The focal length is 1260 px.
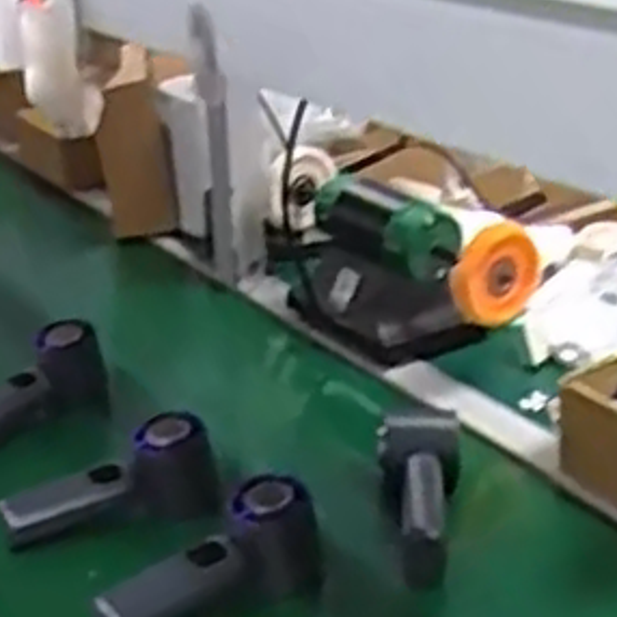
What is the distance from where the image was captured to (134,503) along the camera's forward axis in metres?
0.84

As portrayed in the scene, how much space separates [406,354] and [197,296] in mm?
268

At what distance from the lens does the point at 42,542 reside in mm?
827

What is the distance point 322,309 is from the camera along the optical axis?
109.3 cm

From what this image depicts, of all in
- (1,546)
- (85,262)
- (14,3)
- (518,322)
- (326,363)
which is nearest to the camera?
(14,3)

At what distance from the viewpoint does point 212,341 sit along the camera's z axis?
126.3cm

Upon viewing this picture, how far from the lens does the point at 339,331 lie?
1102 millimetres

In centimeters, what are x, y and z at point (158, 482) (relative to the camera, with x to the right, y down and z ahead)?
(-10.1, 11.7, 84.8)

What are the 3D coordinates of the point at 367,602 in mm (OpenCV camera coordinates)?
(40, 202, 884)

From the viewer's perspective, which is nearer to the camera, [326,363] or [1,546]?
[1,546]

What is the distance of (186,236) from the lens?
1.28m

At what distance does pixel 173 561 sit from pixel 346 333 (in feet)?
1.20

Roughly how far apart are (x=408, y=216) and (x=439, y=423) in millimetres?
208

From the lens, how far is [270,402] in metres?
1.22

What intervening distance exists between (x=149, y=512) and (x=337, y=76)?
531 mm

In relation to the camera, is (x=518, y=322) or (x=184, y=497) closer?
(x=184, y=497)

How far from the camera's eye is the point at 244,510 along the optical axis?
795 millimetres

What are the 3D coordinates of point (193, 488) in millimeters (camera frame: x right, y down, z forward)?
(-78, 121, 848)

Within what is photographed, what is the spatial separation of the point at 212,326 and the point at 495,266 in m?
0.37

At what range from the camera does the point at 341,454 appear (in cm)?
112.3

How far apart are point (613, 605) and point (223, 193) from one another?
1.850 feet

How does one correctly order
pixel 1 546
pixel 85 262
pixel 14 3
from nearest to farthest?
pixel 14 3
pixel 1 546
pixel 85 262
